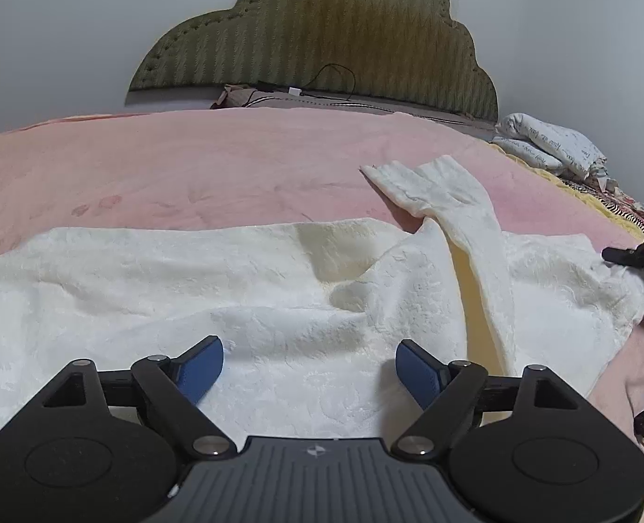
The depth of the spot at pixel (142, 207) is 10.4 in.
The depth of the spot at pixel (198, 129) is 18.7 in.
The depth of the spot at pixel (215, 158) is 15.0 in.
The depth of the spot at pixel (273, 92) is 48.9 in.
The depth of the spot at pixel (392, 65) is 60.3 in.
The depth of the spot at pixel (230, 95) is 47.0 in.
